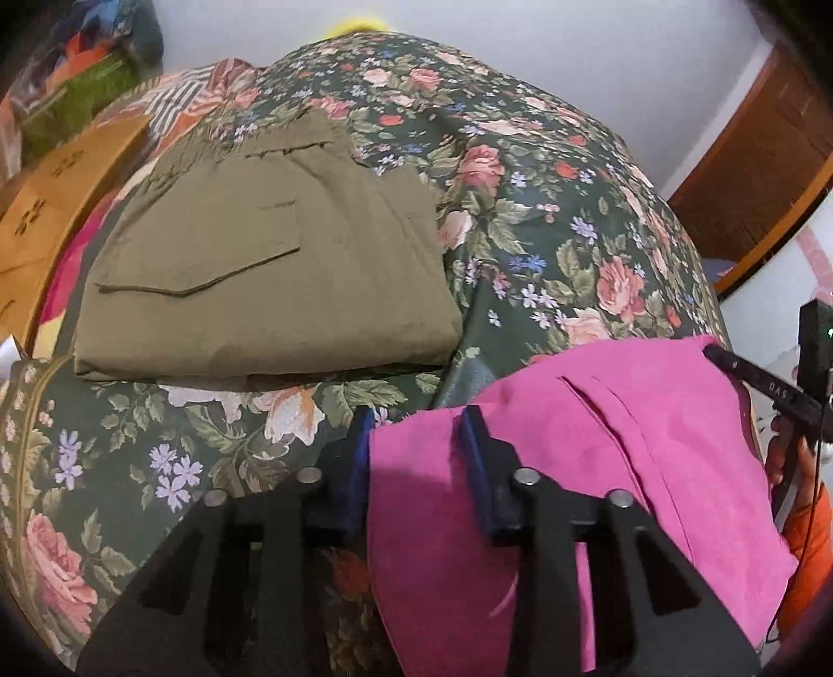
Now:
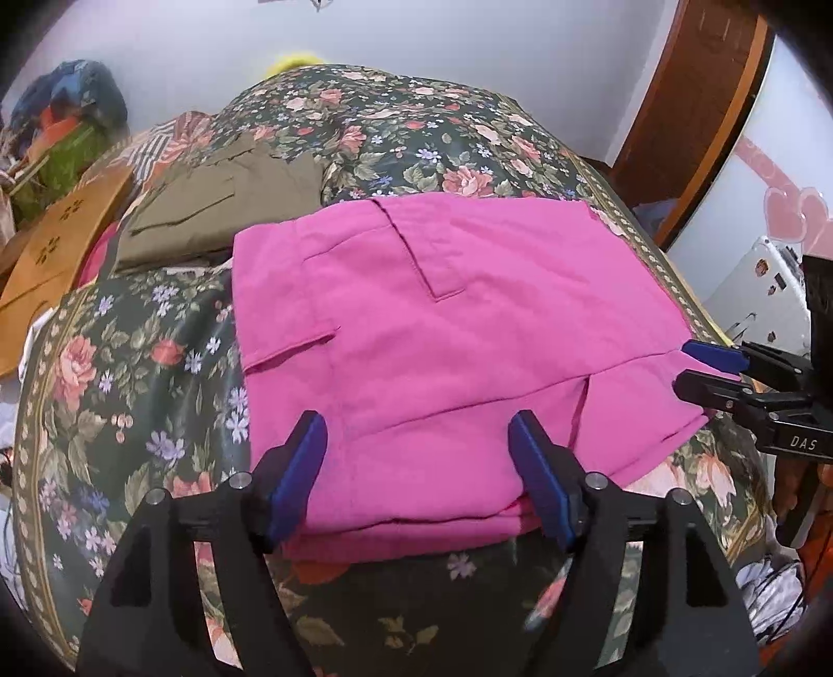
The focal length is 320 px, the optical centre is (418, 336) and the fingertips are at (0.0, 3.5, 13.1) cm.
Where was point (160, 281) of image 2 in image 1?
[159, 425]
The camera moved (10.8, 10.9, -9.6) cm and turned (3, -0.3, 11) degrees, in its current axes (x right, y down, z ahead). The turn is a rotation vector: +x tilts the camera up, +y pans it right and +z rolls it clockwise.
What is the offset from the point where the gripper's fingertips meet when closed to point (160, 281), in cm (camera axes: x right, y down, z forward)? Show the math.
Same point in image 1: (159, 425)
Lens distortion: too large to triangulate
Depth by eye ≈ 19.4 cm
Right of the camera ≈ -20.9 cm
Down from the camera ≈ -4.4 cm
Offset = (right, down, depth) − fingertips = (-20.9, -4.4, 19.4) − (0.0, 3.5, 13.1) = (-20.9, -7.9, 6.3) cm
Would closing now pinch that exact spot? no
